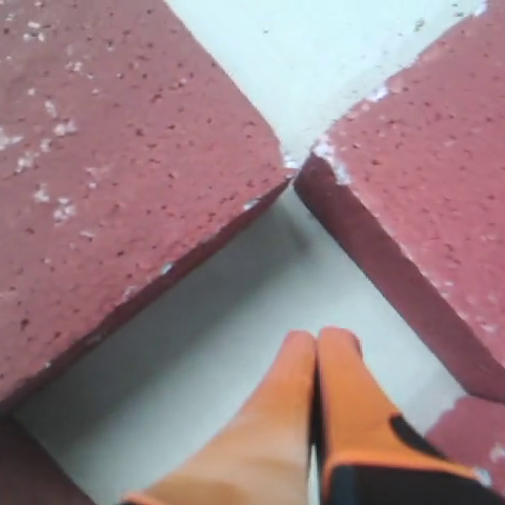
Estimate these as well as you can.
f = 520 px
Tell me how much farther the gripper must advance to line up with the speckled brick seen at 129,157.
3.1 cm
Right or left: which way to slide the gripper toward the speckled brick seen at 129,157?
Left
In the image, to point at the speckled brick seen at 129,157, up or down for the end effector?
Up
